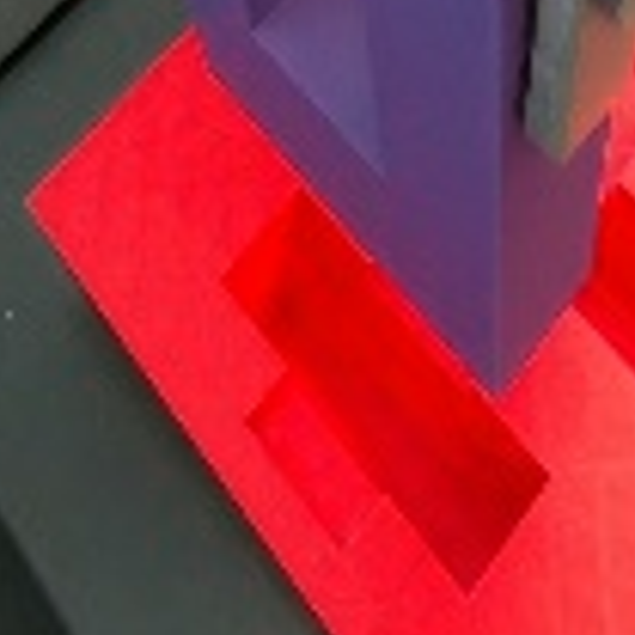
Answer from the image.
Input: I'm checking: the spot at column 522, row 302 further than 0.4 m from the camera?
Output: nope
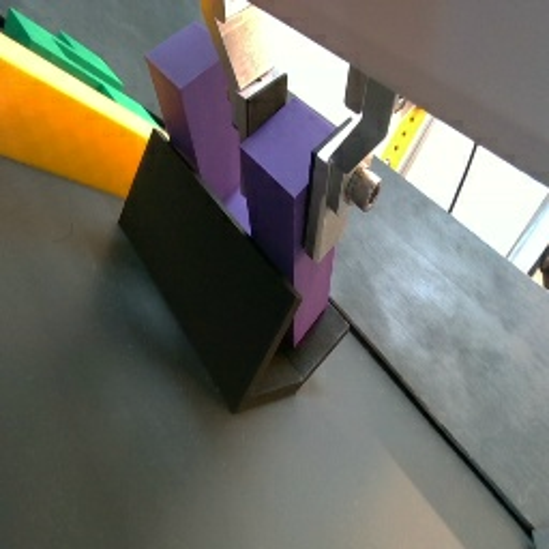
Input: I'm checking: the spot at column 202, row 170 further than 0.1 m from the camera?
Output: yep
